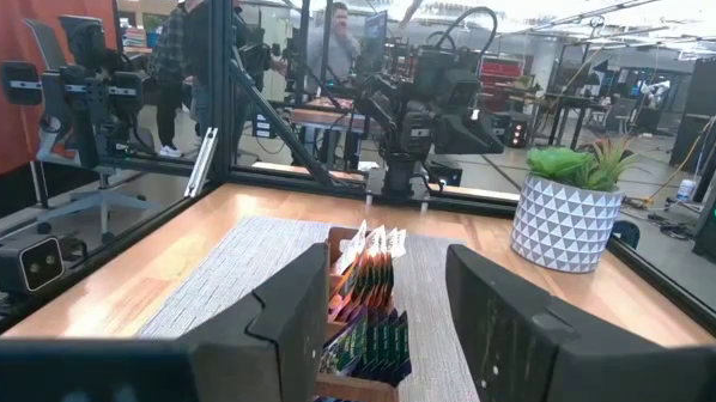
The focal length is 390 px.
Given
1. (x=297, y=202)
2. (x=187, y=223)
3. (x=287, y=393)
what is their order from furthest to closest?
(x=297, y=202), (x=187, y=223), (x=287, y=393)

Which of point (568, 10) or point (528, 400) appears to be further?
point (568, 10)

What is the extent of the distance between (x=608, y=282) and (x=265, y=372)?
2.008 ft

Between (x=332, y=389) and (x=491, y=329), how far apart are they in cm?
18.3

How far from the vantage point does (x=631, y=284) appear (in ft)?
1.786

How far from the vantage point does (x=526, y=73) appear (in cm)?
412.7

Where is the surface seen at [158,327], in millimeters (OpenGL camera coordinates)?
(-182, -116, -352)

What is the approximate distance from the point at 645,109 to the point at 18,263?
4.983 m

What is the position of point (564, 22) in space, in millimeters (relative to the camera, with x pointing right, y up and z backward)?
(2090, 1812, -3977)

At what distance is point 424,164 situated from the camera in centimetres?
74.7

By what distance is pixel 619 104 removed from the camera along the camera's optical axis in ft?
13.239

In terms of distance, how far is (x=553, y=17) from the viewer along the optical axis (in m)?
3.983

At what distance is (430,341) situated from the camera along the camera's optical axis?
0.377m

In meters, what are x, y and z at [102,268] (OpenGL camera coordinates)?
(-0.292, -0.077, -0.438)

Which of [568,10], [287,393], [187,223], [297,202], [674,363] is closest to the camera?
[674,363]

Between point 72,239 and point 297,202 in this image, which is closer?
point 72,239

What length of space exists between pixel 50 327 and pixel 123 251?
0.533 ft

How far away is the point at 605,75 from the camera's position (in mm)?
4018

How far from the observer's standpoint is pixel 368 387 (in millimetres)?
232

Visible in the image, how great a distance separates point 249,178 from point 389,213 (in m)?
0.291

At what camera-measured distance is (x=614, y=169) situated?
1.797ft

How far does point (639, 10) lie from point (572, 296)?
4587 millimetres

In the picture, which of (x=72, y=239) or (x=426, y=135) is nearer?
(x=72, y=239)
